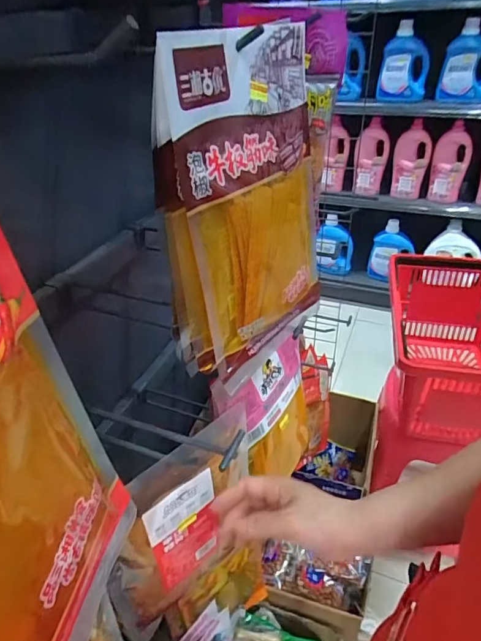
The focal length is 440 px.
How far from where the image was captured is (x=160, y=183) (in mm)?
319

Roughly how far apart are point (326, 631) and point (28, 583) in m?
0.819

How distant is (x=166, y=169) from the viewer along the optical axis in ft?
1.013

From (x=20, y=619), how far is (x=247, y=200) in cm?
30.0

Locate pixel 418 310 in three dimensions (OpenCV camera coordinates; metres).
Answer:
(0.484, -0.026, 1.207)

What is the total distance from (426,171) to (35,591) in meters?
1.971

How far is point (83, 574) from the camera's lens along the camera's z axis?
0.230 m

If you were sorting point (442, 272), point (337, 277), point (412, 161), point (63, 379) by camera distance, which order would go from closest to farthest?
point (63, 379), point (442, 272), point (412, 161), point (337, 277)

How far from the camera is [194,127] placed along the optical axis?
0.992ft

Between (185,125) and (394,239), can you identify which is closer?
(185,125)

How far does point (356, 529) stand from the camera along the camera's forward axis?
376 mm

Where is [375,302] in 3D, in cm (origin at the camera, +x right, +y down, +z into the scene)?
(63.8, -8.2, 208.5)

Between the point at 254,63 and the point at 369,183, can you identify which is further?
the point at 369,183

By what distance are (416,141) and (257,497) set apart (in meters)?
1.762

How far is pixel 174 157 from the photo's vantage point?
29.8 cm

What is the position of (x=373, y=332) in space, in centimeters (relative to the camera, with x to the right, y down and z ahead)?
(61.2, 5.8, 203.2)

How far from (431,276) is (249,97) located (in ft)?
3.199

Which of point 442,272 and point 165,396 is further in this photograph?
point 442,272

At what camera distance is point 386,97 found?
174.9cm

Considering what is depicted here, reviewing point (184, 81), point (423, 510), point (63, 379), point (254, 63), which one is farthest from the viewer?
point (423, 510)

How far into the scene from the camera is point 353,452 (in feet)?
4.003

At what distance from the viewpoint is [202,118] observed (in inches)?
12.01

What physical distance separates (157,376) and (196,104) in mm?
592
